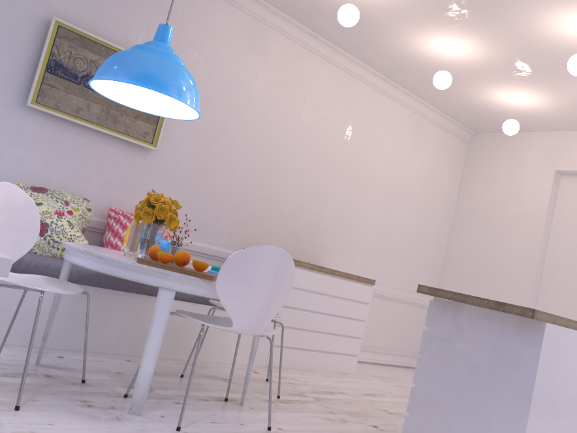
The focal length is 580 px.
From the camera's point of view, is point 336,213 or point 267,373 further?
point 336,213

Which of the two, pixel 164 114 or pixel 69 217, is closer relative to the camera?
pixel 164 114

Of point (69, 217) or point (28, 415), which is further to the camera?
point (69, 217)

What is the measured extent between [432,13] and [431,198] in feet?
9.07

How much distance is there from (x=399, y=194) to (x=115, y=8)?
355 cm

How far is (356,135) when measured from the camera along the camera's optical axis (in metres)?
5.88

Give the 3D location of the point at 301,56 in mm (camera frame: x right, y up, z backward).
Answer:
(118, 1480, -5332)

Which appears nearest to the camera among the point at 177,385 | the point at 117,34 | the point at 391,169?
the point at 177,385

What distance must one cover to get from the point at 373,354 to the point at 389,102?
273 centimetres

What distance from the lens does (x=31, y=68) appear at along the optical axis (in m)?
3.88

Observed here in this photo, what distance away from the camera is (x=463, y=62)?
5.17 m

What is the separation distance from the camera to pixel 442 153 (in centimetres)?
682

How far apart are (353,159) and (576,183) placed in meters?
2.47

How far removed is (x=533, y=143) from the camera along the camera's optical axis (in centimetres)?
650

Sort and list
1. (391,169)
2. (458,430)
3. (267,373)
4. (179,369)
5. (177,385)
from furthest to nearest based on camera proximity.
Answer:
(391,169), (267,373), (179,369), (177,385), (458,430)

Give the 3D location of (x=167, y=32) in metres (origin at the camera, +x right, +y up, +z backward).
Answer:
(-0.61, 0.93, -2.94)

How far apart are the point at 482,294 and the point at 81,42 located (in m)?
4.90

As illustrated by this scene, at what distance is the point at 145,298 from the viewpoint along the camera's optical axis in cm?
373

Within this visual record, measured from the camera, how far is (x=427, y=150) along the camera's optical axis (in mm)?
6638

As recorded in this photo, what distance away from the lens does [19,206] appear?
2.73m

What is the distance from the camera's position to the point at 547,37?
4.36 meters

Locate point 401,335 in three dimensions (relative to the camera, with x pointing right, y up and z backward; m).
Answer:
(1.29, -1.36, -6.61)

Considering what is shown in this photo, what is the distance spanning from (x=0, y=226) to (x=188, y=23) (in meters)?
2.55
